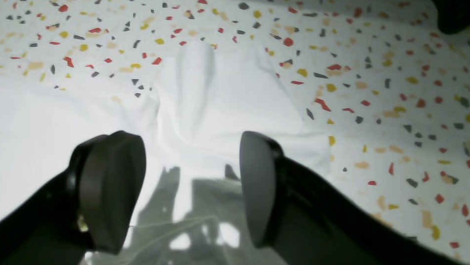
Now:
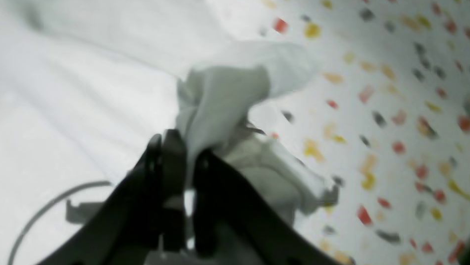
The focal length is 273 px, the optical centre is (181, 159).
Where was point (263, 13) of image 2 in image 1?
[307, 158]
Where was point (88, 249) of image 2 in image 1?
on the gripper
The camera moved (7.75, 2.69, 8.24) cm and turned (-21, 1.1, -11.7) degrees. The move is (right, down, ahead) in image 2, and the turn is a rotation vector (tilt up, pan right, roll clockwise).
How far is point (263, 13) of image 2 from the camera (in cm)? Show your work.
Same point in image 1: (307, 158)
Lens distortion: small
Corrected for the turn = (307, 158) rotated by (21, -1.1, 11.7) degrees = (315, 82)
Disparity in y = 82 - 13 = 69 px
Pixels from centre = 82 - 159 = -77 px
Depth = (focal length * move down - pixels from centre * move ahead) / disparity = (273 * 2.69 - (-77) * 8.24) / 69 = (734.37 - (-634.48)) / 69 = 1368.85 / 69 = 19.8 cm
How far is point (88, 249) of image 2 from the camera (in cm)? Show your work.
Same point in image 1: it moves with the camera, so can't triangulate
Estimated depth ~ 6.2 cm
